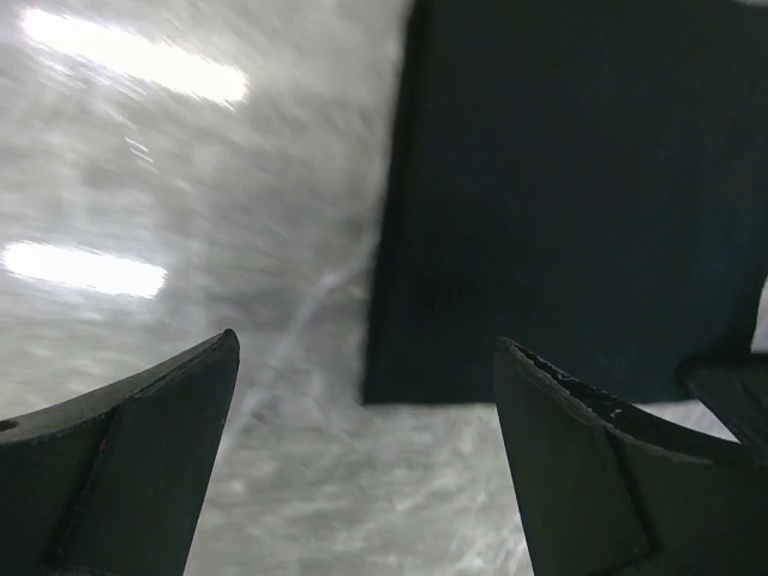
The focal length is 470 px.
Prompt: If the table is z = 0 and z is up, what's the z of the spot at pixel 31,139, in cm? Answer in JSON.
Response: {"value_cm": 0.0}

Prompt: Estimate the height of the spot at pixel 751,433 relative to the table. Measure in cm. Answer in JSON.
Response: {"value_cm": 6.0}

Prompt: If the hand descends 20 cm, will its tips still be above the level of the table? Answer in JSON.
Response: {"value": false}

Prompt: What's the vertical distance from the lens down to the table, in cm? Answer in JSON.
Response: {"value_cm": 21.3}

